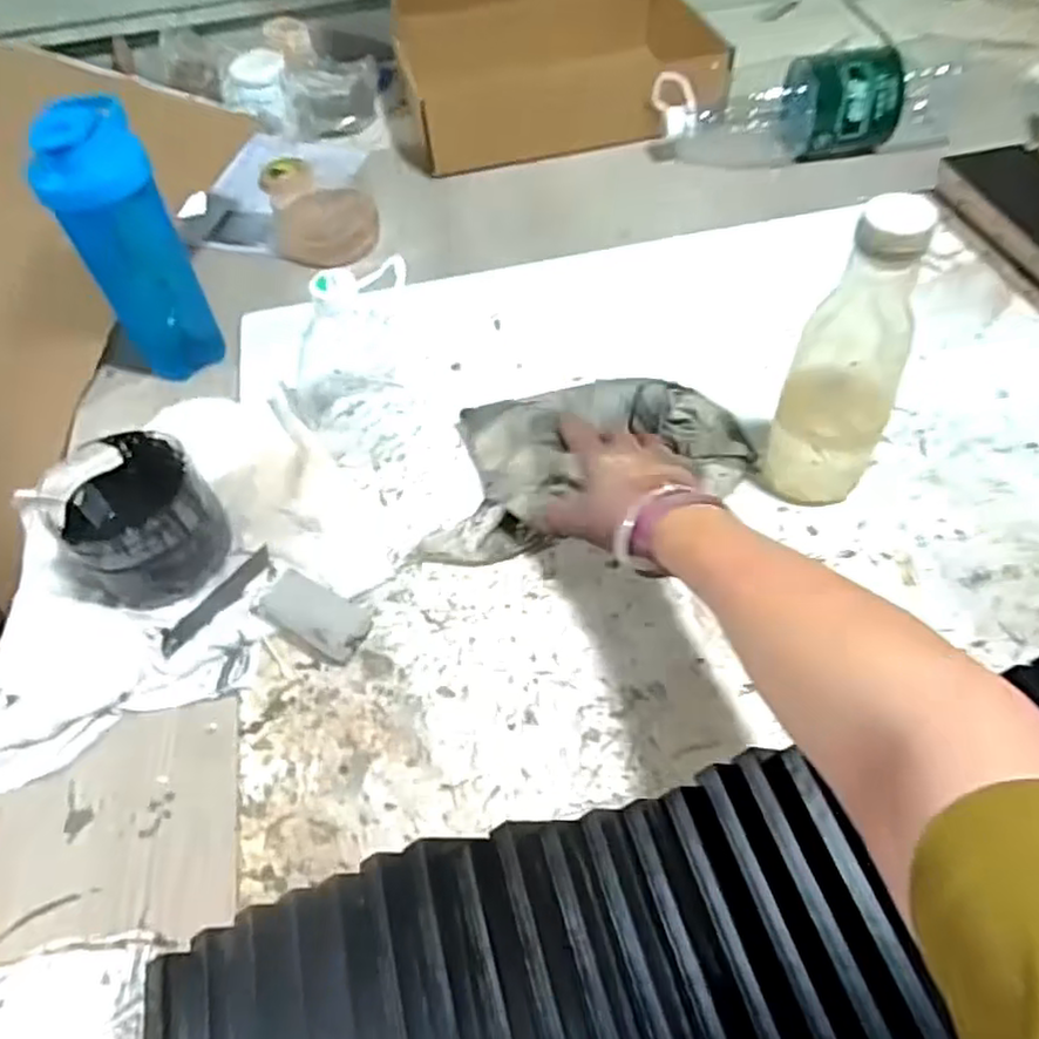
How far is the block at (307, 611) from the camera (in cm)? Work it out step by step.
Opposite edges: (268, 588), (361, 644)
Physical size: about 7.5 cm
Apparent size = sqrt((361 - 268)^2 + (644 - 588)^2) = 109 px
Focal length: about 780 px
Depth = focal length * physical size / apparent size = 780 * 7.5 / 109 = 53.7 cm
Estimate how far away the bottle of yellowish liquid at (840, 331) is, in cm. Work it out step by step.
Opposite edges: (905, 193), (801, 505)
Physical size: about 21.9 cm
Apparent size = sqrt((905 - 801)^2 + (505 - 193)^2) = 329 px
Depth = focal length * physical size / apparent size = 780 * 21.9 / 329 = 51.9 cm
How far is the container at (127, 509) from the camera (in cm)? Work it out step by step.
Opposite edges: (90, 443), (197, 591)
Physical size: about 13.1 cm
Apparent size = sqrt((197 - 90)^2 + (591 - 443)^2) = 183 px
Depth = focal length * physical size / apparent size = 780 * 13.1 / 183 = 55.8 cm
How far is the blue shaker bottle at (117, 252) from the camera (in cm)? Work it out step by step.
Opposite edges: (52, 103), (198, 372)
Physical size: about 25.9 cm
Apparent size = sqrt((198 - 52)^2 + (372 - 103)^2) = 306 px
Depth = focal length * physical size / apparent size = 780 * 25.9 / 306 = 66.0 cm
